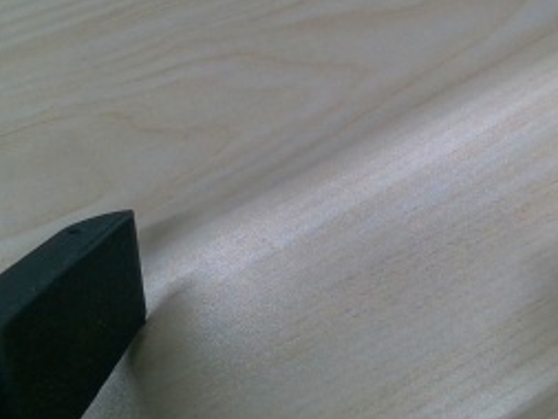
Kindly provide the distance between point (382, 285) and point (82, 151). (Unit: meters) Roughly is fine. Approximately 0.11 meters.
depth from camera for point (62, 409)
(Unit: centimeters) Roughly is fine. Approximately 8 centimeters.
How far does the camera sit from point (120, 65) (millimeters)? Approximately 181 millimeters.
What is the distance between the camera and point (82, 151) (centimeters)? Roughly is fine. Approximately 17 centimeters.
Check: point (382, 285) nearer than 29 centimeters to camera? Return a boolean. True
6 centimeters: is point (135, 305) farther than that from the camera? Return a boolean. True
